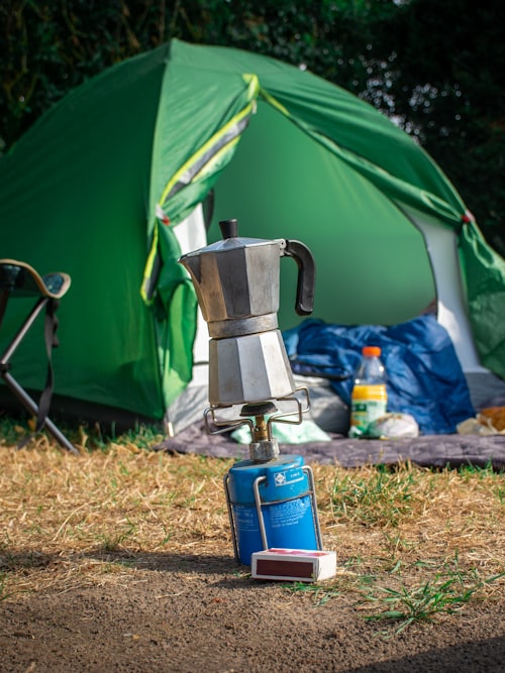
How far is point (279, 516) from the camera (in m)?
1.698
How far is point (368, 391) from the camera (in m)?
3.406
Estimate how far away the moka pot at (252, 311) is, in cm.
170.2
